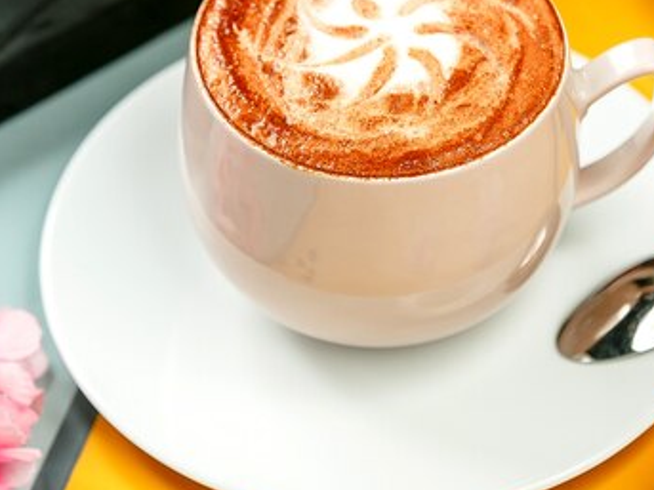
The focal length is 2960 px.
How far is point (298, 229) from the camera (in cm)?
66.4
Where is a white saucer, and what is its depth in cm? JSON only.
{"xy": [332, 391], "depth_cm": 70.0}
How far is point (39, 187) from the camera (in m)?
0.774
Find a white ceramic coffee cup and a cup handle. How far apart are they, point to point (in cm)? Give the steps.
White ceramic coffee cup: at (410, 218), depth ≈ 65.7 cm
Cup handle: at (645, 132), depth ≈ 70.2 cm
Offset across the image ≈ 6.0 cm
Depth offset = 70.2 - 65.7 = 4.5 cm
Distance = √(offset across the image² + depth offset²) = √(6.0² + 4.5²) = 7.5 cm
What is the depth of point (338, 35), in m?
0.683
